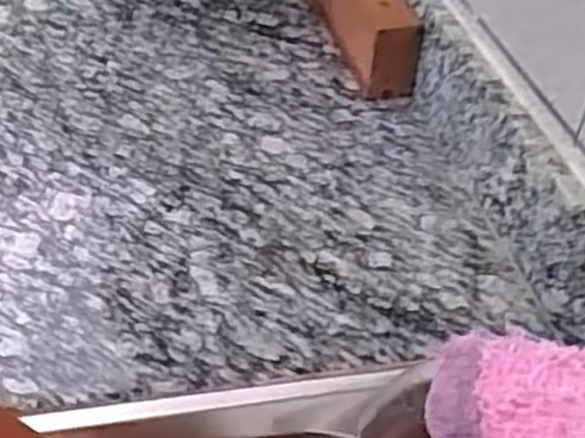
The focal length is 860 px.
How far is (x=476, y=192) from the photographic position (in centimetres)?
76.1

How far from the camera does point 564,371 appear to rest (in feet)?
0.718

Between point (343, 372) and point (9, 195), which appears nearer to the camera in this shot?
point (343, 372)

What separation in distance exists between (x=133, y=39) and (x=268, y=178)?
0.914ft

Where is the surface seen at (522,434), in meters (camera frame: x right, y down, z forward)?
(0.057, 0.054, 0.219)

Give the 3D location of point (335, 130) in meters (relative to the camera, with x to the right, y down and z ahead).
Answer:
(0.041, -0.085, 0.849)

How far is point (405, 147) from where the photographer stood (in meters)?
0.832

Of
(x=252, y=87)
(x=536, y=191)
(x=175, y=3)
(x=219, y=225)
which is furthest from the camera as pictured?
(x=175, y=3)

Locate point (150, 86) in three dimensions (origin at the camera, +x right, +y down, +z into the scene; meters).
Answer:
(-0.149, -0.139, 0.898)

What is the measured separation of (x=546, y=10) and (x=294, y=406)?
1.147ft

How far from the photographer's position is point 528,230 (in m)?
0.682

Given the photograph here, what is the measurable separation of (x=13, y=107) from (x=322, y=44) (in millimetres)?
338

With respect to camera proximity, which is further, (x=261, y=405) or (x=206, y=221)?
(x=206, y=221)

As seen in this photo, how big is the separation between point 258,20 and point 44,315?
1.619 ft

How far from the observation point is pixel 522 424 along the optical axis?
21.9 centimetres

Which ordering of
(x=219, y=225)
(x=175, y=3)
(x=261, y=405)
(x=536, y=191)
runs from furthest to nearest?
1. (x=175, y=3)
2. (x=219, y=225)
3. (x=536, y=191)
4. (x=261, y=405)

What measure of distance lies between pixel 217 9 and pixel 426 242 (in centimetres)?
43.5

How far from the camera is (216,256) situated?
2.313 ft

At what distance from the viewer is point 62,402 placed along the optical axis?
23.09 inches

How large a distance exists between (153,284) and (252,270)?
8.1 centimetres

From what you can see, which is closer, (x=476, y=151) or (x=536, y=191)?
(x=536, y=191)

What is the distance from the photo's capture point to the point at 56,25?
3.225 ft

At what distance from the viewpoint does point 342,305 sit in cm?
67.4
